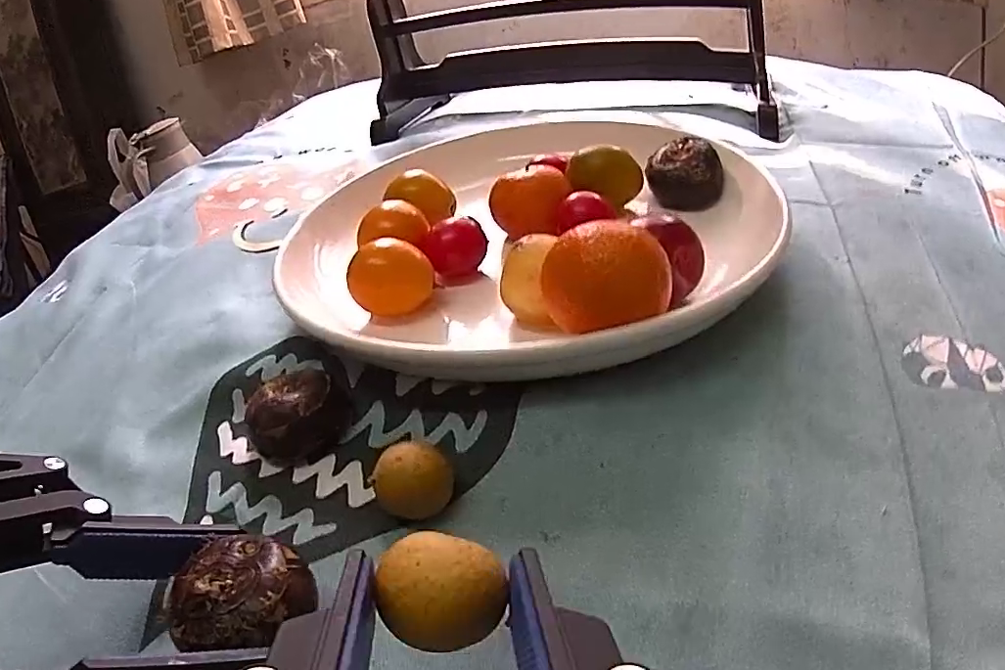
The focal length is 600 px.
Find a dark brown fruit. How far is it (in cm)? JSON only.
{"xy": [245, 583], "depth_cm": 14.1}
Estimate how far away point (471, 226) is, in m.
0.28
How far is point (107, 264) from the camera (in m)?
0.43
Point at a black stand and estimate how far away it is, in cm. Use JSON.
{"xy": [413, 89], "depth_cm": 53.4}
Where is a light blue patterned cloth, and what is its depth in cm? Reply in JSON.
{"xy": [935, 495], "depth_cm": 14.0}
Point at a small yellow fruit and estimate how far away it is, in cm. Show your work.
Position in the image: (440, 588)
Edges: (440, 533), (440, 651)
Apparent size = 651 - 533 = 118 px
Physical size ~ 2.4 cm
Depth = focal length * physical size / apparent size = 600 * 2.4 / 118 = 12.2 cm
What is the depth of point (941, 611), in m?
0.12
